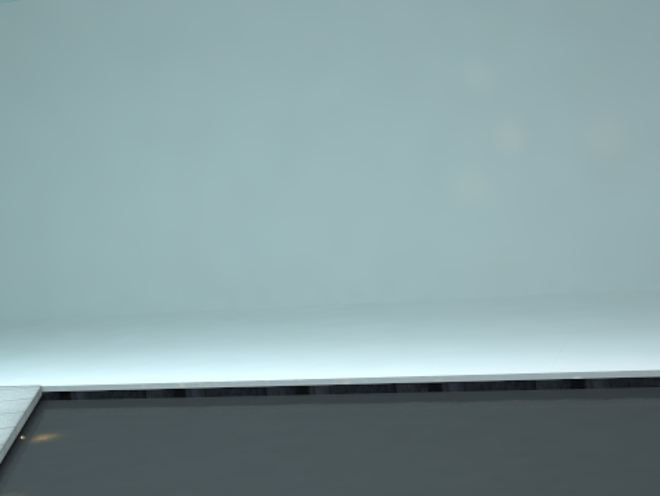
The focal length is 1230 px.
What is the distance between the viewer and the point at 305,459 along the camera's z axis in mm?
3713

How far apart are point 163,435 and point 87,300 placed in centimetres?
342

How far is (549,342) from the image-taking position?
5.15m

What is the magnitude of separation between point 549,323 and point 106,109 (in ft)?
10.1

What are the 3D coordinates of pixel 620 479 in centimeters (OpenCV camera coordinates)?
(72, 57, 326)

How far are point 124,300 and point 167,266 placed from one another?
35 centimetres

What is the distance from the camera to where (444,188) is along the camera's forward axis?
22.4 feet

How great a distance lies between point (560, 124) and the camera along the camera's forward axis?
6.64 meters

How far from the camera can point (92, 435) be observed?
14.0 feet

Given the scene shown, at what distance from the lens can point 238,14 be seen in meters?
7.05

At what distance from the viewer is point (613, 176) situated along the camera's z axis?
21.6 ft

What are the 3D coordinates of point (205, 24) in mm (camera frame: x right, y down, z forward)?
(-726, -1304, 7111)

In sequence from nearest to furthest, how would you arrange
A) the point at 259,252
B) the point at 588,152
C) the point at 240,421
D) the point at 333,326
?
1. the point at 240,421
2. the point at 333,326
3. the point at 588,152
4. the point at 259,252

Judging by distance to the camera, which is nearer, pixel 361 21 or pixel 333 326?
pixel 333 326

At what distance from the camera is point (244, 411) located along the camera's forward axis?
14.7ft

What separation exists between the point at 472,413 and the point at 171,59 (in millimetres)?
3692

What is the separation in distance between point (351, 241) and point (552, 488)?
3.85 meters

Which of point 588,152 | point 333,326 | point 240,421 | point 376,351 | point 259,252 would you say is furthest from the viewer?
point 259,252

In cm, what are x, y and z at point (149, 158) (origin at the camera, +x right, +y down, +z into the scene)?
(-107, -53, 727)

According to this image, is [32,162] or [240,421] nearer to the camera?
[240,421]

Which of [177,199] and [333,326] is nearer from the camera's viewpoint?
[333,326]

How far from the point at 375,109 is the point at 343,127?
0.21m

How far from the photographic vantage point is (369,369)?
15.8 feet
